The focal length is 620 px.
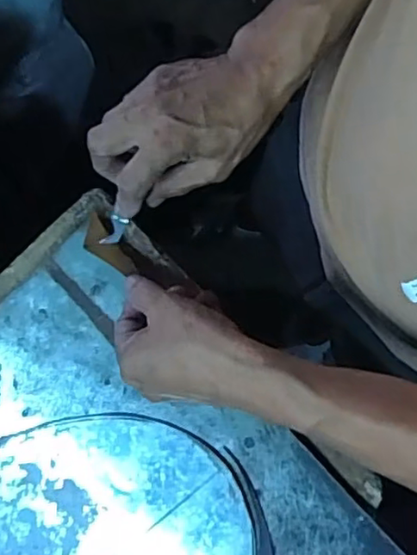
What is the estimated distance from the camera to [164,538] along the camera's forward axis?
457 millimetres

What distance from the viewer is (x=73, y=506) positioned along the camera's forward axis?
0.46 metres

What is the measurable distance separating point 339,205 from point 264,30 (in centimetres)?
12.7

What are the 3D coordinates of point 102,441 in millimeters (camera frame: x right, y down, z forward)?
(-79, 120, 465)

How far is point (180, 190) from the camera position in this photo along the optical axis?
1.452ft

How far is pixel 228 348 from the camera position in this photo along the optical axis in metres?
0.36

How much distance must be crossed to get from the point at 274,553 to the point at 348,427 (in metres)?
0.17

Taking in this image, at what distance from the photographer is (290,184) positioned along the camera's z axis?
58.1 cm

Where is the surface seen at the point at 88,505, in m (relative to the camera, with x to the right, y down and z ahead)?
(-0.088, 0.165, 0.462)

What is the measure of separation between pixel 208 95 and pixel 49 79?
857mm

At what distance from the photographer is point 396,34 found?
0.32 m

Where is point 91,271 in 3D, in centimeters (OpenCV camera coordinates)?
(-8.9, -0.6, 46.9)

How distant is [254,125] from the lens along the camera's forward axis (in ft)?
1.34

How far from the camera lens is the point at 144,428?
18.25 inches

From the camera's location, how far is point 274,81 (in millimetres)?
403
